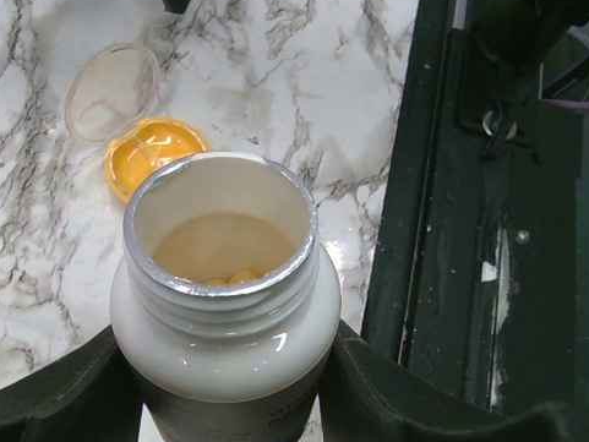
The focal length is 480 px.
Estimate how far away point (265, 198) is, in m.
0.10
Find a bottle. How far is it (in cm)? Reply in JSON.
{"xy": [228, 359], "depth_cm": 8.9}
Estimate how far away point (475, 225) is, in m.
0.37
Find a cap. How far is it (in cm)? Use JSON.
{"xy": [113, 93], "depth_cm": 36.4}
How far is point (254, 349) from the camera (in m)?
0.09
